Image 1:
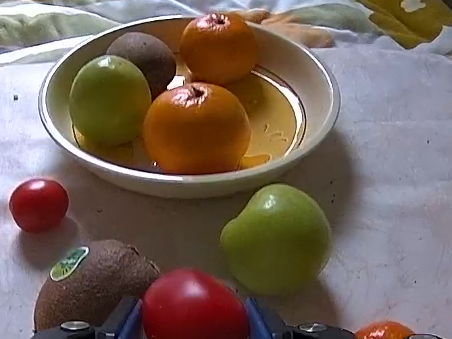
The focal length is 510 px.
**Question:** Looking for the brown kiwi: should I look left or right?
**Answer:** Left

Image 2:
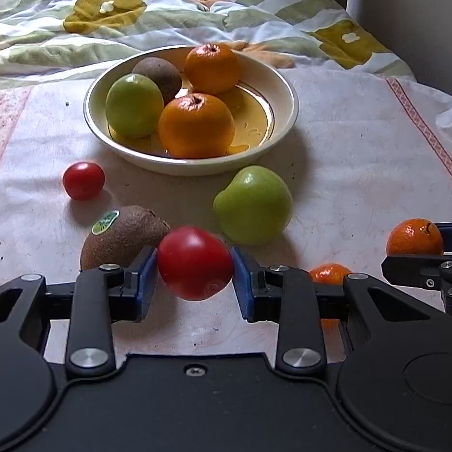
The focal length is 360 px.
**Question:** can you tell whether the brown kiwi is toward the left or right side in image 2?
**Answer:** Left

